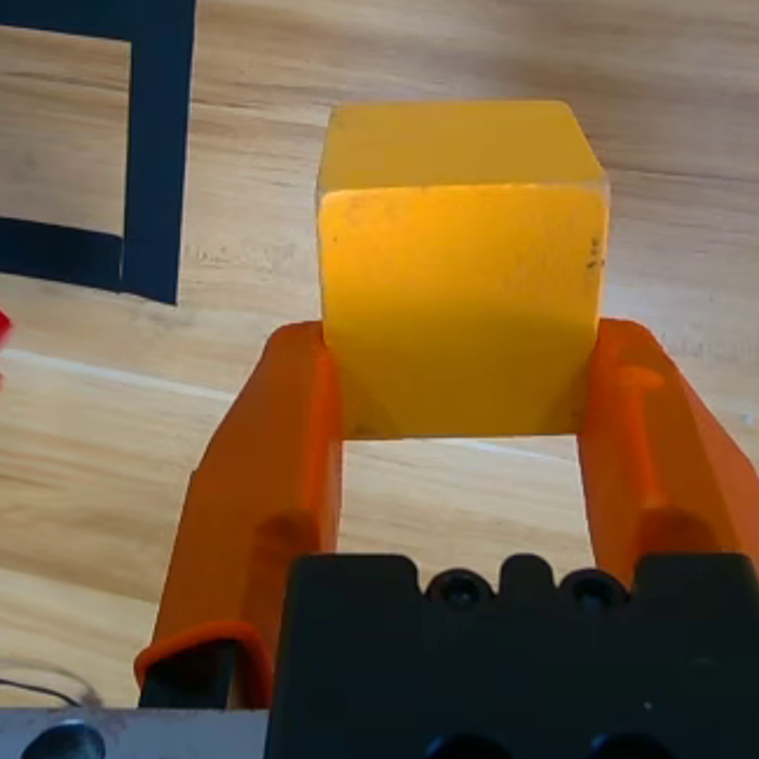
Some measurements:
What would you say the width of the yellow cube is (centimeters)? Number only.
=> 3.9
